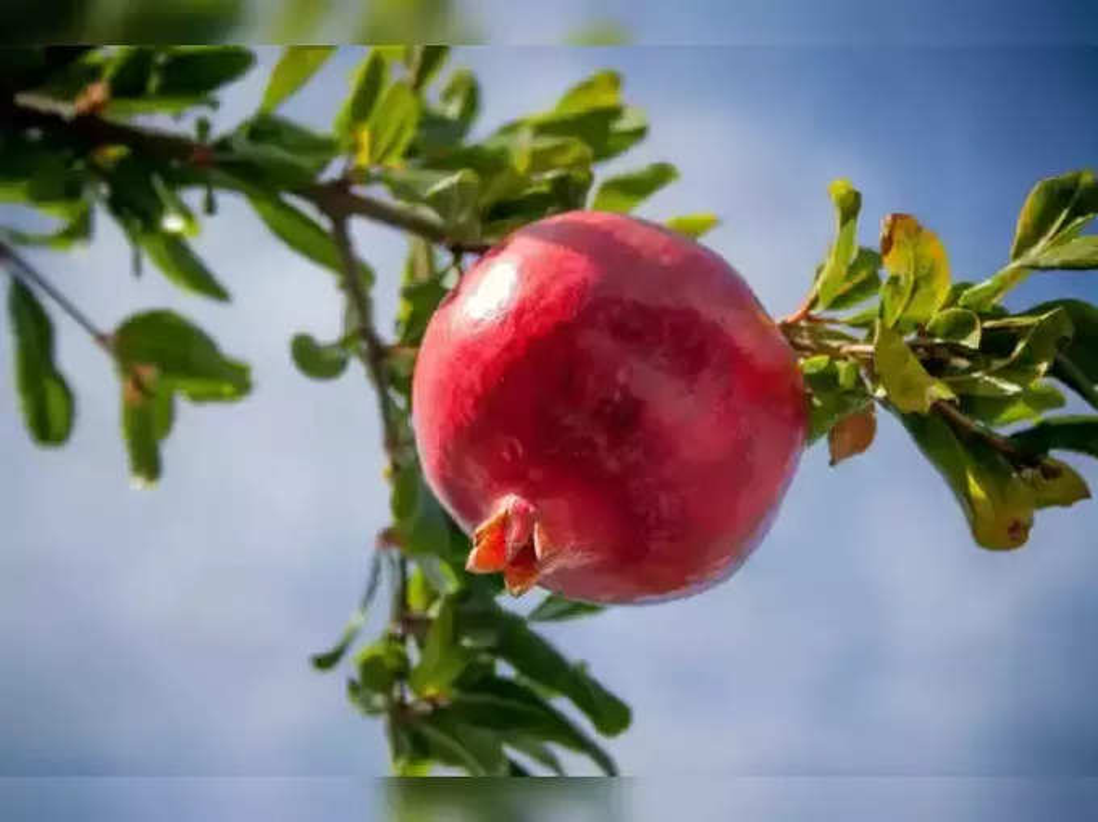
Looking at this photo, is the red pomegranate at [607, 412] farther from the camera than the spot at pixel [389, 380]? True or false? false
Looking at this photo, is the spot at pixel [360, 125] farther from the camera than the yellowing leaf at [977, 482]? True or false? true
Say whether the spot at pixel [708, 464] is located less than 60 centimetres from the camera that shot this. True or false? true
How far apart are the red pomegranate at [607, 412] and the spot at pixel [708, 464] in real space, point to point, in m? That's roughly 0.021 metres.
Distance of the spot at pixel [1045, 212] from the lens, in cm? 39.9 centimetres or so.
